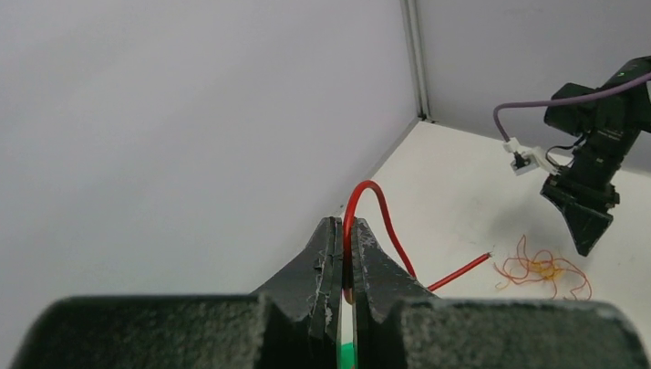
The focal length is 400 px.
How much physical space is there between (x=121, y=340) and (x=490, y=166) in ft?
3.00

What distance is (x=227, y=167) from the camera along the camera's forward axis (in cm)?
66.2

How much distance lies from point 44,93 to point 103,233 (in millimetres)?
191

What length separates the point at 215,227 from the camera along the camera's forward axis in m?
0.68

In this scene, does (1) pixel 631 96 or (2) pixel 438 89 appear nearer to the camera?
(1) pixel 631 96

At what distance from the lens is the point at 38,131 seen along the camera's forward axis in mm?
459

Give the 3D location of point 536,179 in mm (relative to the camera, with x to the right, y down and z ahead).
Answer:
(445, -11, 802)

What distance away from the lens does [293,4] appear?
25.69 inches

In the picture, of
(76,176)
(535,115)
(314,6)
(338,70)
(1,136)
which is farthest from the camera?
(535,115)

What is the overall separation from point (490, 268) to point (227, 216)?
0.48 m

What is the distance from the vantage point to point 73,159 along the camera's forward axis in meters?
0.49

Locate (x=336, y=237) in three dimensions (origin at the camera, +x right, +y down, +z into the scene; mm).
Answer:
(4, 16, 119)

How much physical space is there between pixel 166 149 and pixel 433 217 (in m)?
0.53

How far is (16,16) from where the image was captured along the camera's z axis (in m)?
0.41

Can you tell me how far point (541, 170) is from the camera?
815 mm

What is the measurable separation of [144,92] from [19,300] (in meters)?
0.29

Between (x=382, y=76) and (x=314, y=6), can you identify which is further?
(x=382, y=76)

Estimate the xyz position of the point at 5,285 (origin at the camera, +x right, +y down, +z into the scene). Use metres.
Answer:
(-0.371, 0.117, 0.484)

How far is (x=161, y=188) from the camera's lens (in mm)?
588

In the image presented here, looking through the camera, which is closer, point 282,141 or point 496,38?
point 282,141

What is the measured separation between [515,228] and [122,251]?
2.206 feet

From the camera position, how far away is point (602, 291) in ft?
2.02

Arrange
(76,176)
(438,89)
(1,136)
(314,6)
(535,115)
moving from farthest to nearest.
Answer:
(438,89) > (535,115) > (314,6) > (76,176) > (1,136)
